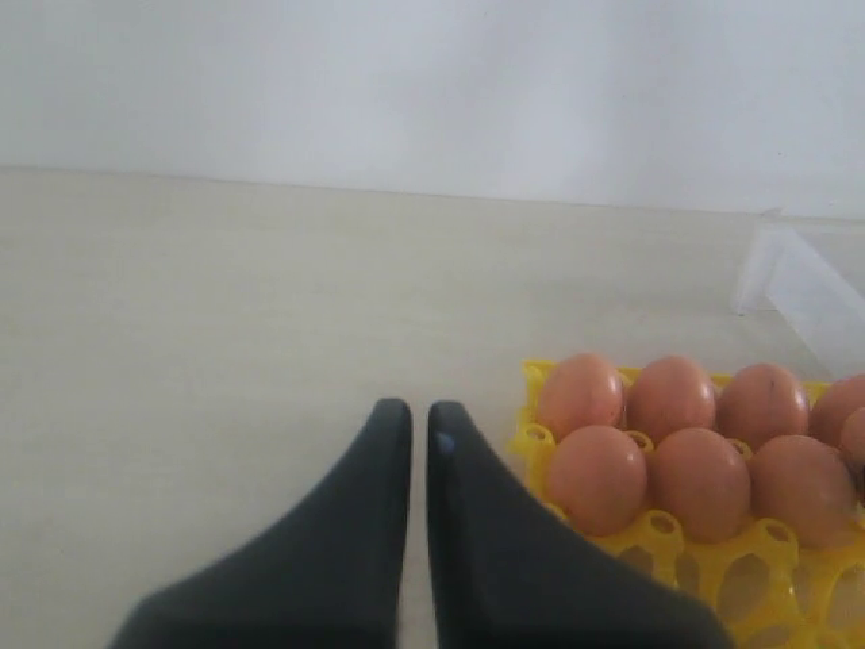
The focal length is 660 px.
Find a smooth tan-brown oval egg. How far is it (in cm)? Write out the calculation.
Position in the image: (581, 395)
Opposite edges: (536, 406), (622, 382)
Span in the image = sqrt((622 - 536)^2 + (406 - 382)^2) = 89 px
Real span ≈ 4.6 cm
Distance = focal length * real span / span in the image = 660 * 4.6 / 89 = 34.1 cm
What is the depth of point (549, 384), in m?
0.355
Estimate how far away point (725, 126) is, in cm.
64.6
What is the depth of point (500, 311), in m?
0.498
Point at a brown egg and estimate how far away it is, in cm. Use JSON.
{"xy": [599, 476], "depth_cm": 29.2}
